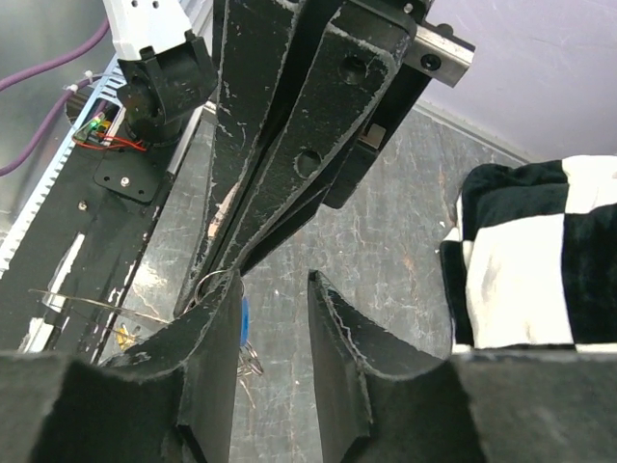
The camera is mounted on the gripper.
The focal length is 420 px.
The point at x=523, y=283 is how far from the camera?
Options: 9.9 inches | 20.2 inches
20.2 inches
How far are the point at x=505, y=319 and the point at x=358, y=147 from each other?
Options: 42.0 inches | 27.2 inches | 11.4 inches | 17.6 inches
17.6 inches
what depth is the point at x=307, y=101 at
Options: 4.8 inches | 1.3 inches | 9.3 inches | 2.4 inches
4.8 inches
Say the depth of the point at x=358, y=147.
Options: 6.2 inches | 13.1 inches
6.2 inches
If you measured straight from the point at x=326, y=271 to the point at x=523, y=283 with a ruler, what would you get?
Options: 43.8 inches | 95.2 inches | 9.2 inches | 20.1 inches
9.2 inches
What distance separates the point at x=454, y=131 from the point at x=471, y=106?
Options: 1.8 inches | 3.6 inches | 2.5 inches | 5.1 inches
3.6 inches
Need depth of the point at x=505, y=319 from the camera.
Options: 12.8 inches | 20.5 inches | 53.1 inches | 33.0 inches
20.5 inches
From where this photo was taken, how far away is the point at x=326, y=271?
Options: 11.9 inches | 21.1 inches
21.1 inches
